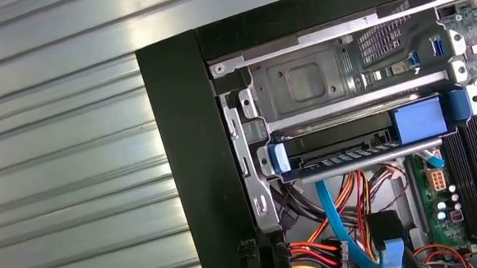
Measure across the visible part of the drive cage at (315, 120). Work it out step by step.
True span ≈ 14.0 cm
Endpoints: (232, 148), (467, 72)
Apparent span = √((467 - 232)² + (148 - 72)²) = 247 px
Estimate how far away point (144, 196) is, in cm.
36.6
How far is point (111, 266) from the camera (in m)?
0.371
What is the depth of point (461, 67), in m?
0.184
